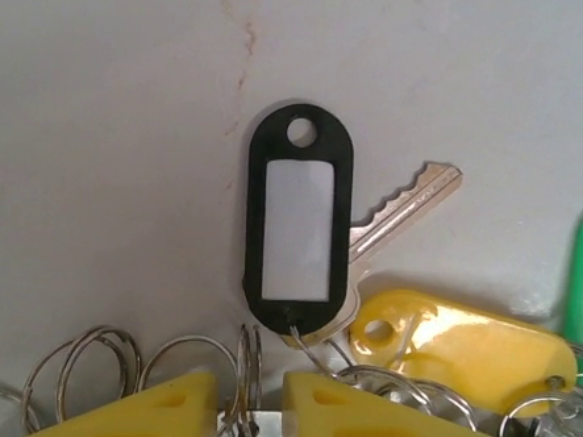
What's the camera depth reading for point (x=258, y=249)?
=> 109 millimeters
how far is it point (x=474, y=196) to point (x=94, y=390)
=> 93 millimeters
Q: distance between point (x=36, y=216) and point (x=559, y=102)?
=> 116 millimeters
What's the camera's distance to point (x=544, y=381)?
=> 117 millimeters
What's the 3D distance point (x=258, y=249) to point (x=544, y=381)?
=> 67 millimeters
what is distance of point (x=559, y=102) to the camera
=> 118 millimeters
